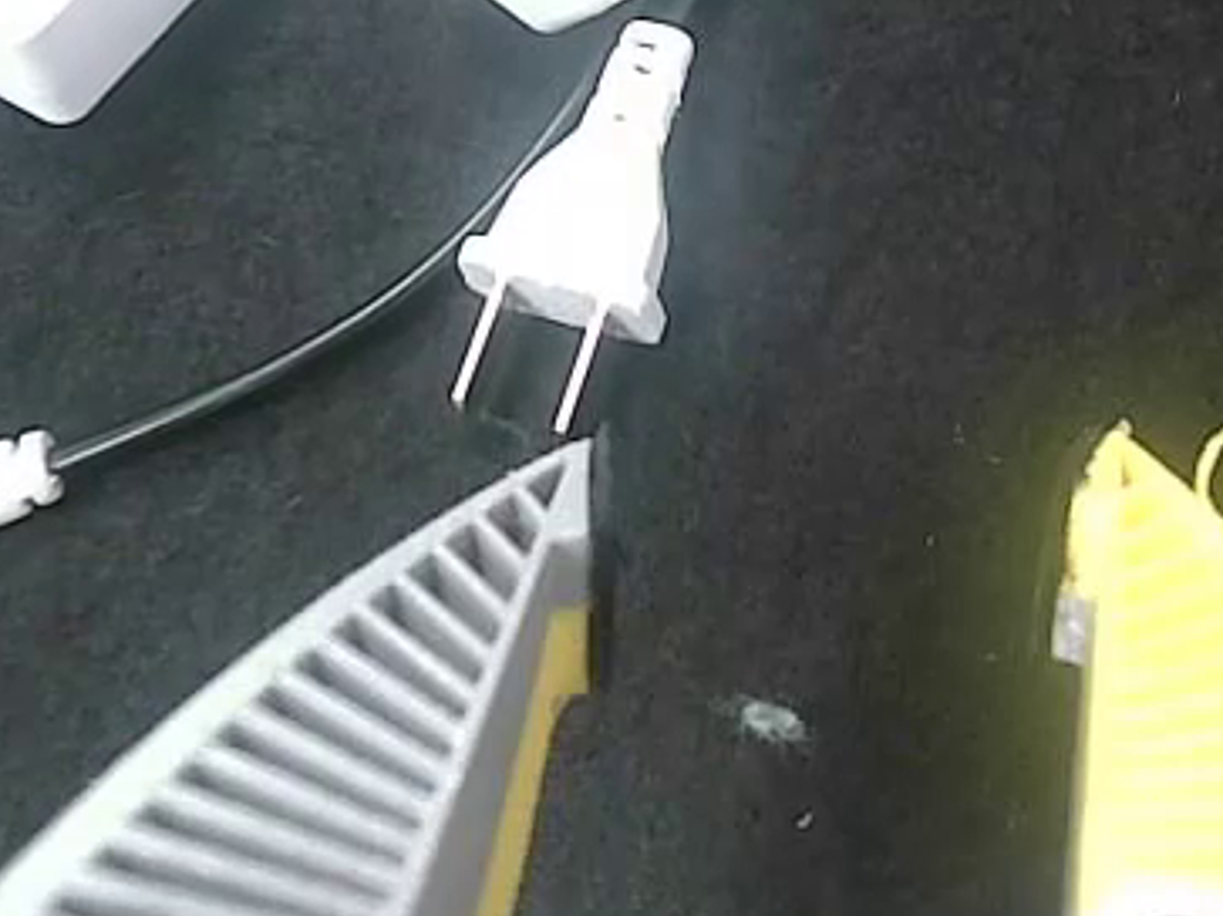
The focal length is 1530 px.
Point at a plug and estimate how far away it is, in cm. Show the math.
Position in the image: (574, 247)
Endpoints: (497, 216), (664, 233)
Span in pixels = √((664 - 497)² + (233 - 216)²) = 168 px
Actual span ≈ 2.0 cm
Distance from the camera = focal length × actual span / span in pixels = 1530 × 2.0 / 168 = 18.2 cm
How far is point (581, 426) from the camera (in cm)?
18.1
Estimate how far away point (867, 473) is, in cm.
17.7
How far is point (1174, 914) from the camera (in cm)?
7.7
